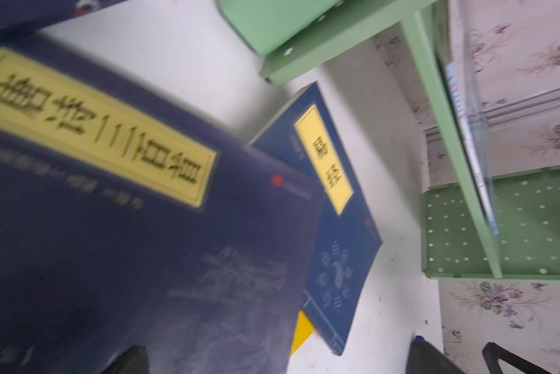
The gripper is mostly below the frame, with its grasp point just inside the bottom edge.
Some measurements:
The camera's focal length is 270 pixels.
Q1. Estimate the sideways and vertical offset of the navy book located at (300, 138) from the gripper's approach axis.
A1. 0.7 in right, then 1.5 in up

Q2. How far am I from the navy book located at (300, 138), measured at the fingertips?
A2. About 6.2 in

